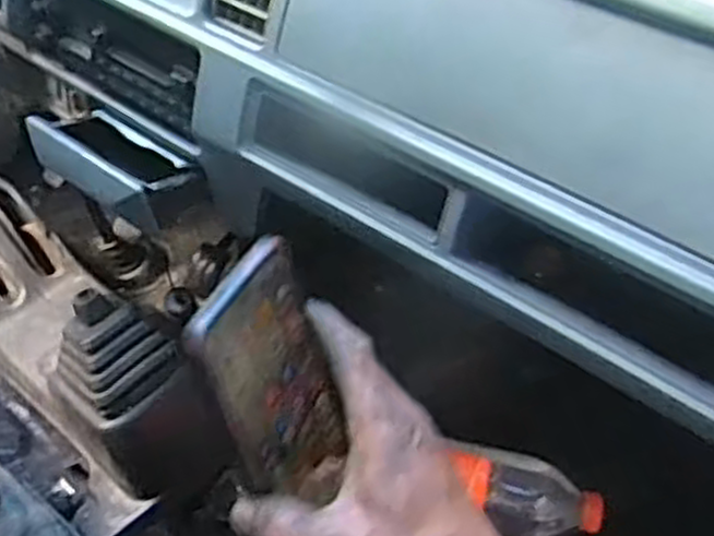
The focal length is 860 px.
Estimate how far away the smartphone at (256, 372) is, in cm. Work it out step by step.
Edges: (237, 261), (323, 506)
Physical size across the view ~ 12.7 cm
Size in pixels = sqrt((323 - 237)**2 + (506 - 261)**2) = 260 px
Depth = focal length * physical size / size in pixels = 860 * 12.7 / 260 = 42.0 cm
